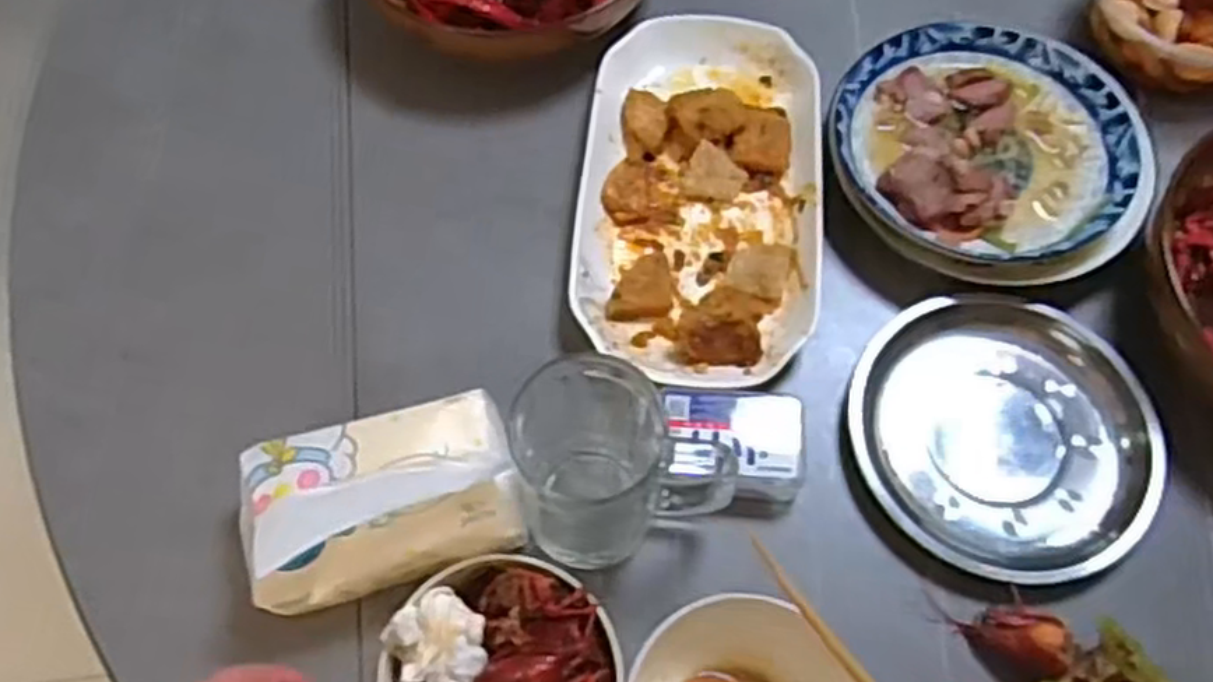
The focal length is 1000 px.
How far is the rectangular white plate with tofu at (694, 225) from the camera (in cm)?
65.1
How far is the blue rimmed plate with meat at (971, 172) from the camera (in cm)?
65.3
